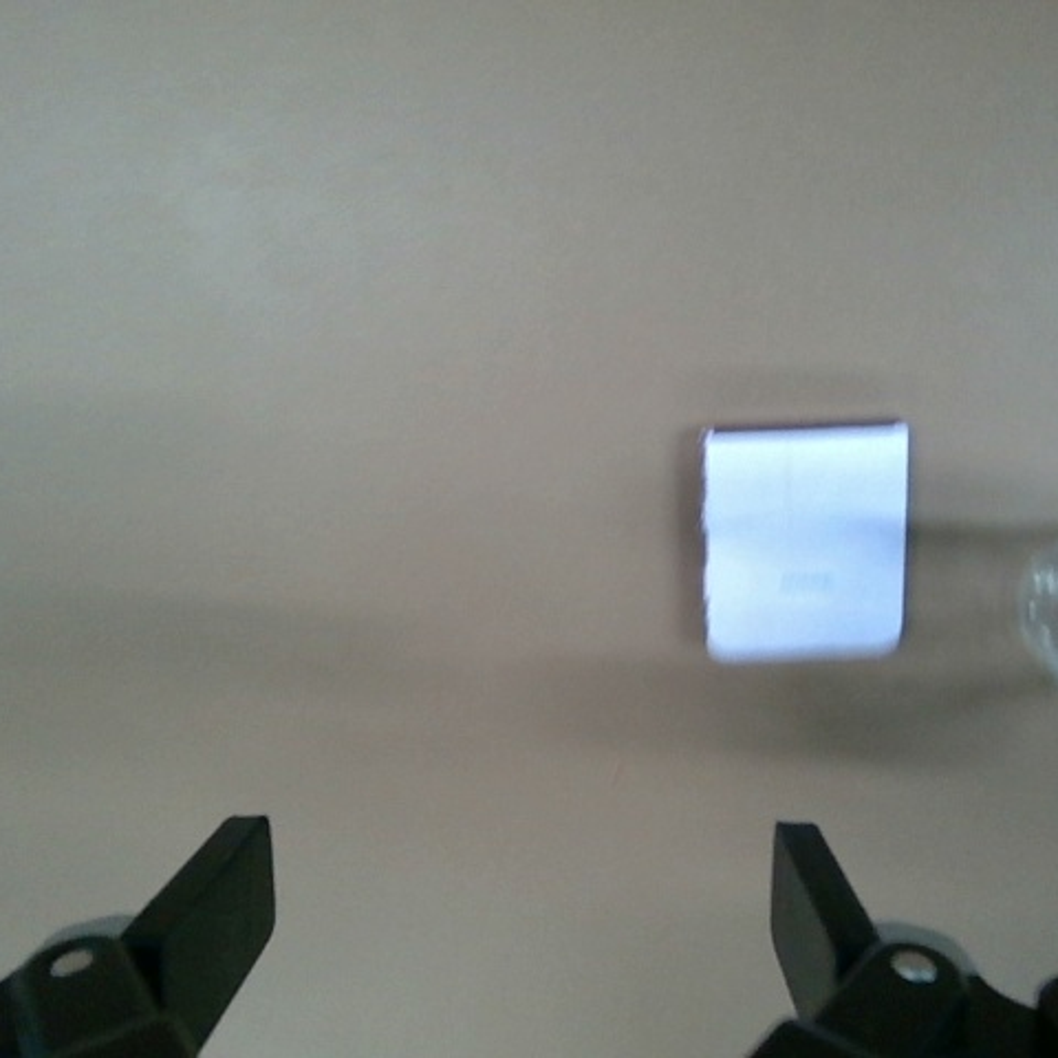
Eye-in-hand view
What width must the gripper clear to close on the small pale scrap? Answer: The real-world width of the small pale scrap is close to 0.073 m.
